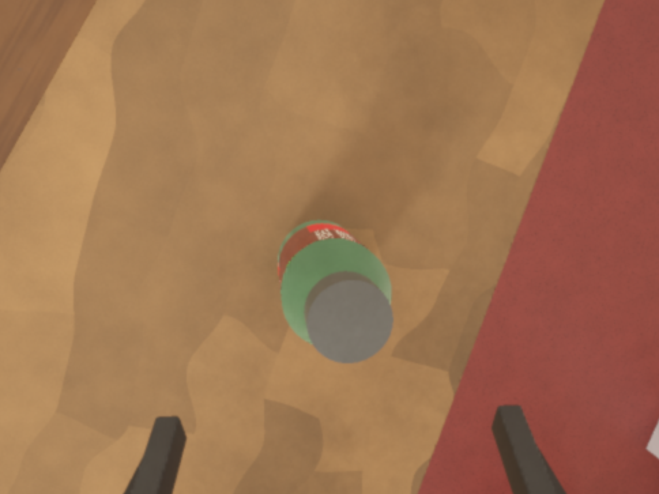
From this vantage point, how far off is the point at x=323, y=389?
27.0 cm
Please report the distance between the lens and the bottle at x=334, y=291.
15.5 cm
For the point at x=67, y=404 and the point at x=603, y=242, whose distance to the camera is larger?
the point at x=603, y=242
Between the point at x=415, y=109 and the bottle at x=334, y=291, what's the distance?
13.5 cm
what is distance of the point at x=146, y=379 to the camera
25.5 cm
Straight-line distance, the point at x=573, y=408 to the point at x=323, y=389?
130.9 cm
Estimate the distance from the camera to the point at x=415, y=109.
24.8 cm
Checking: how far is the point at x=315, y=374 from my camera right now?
26.8 cm
